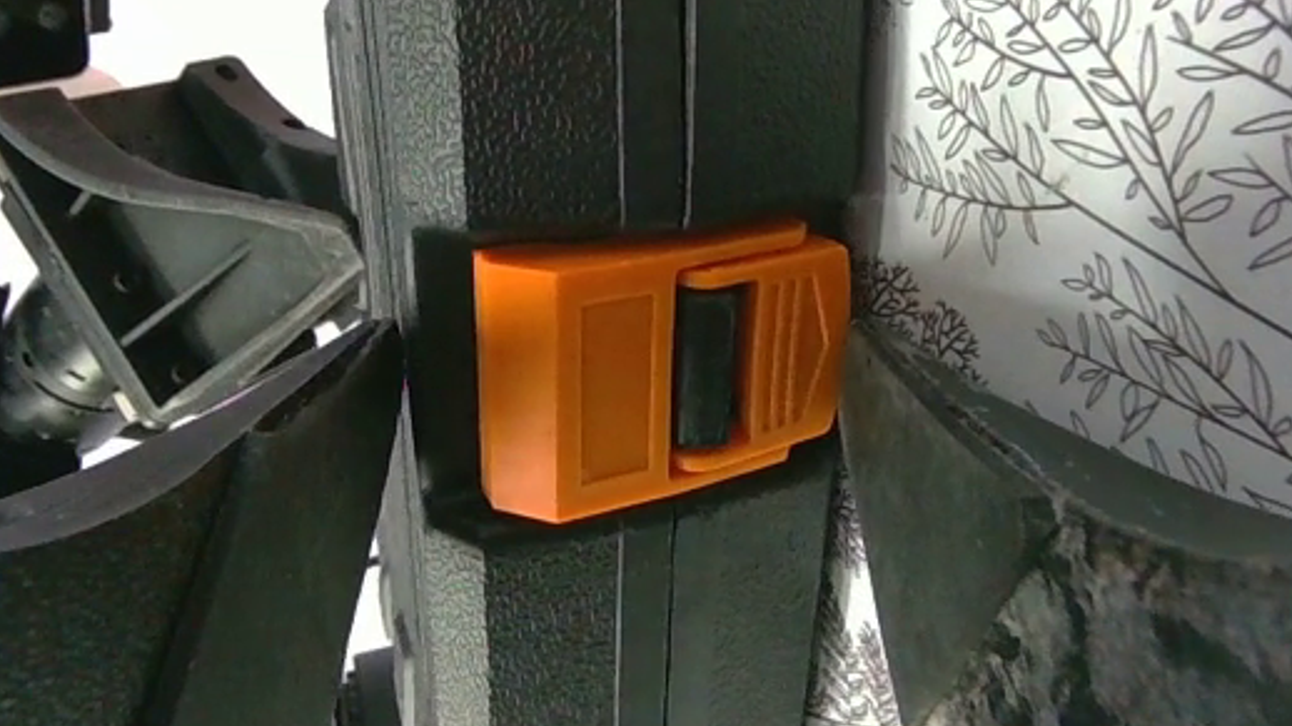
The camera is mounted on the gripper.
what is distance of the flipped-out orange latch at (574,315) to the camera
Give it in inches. 4.6 inches
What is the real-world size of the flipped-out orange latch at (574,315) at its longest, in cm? 5.1 centimetres
